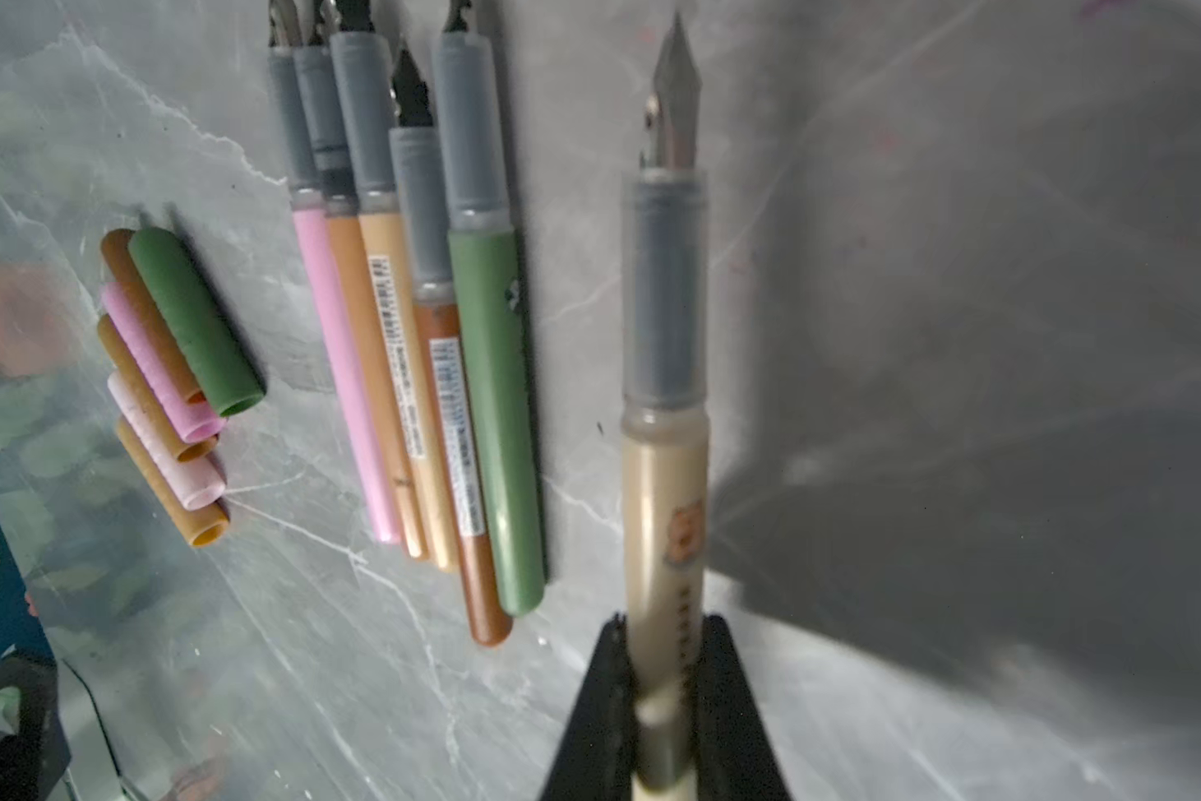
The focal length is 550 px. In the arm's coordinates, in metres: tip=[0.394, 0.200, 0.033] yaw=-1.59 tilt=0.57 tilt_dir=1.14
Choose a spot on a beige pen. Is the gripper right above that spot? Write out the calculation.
Beige pen: at (662, 757)
Where the gripper would land: (694, 587)
Gap right in the image ≈ 0.009 m (measured parallel to the ground, though from here the point appears left of the landing spot)
Gap up in the image ≈ -0.004 m
Image right, in the arm's axes = (cos(yaw), sin(yaw)) = (cos(-1.59), sin(-1.59)) = (-0.019, -1.000)
Image up, in the arm's axes = (-sin(yaw), cos(yaw)) = (1.000, -0.019)
Move = gap right * image right + gap up * image up = 0.009 * (-0.019, -1.000) + (-0.004) * (1.000, -0.019) = (-0.004, -0.009) m
Target = tip + move = (0.394, 0.200) + (-0.004, -0.009) = (0.390, 0.191) m
Length of the move = sqrt((-0.004)^2 + (-0.009)^2) = 0.010 m
Lined up (within 0.02 m)? 0.010 < 0.02, so yes
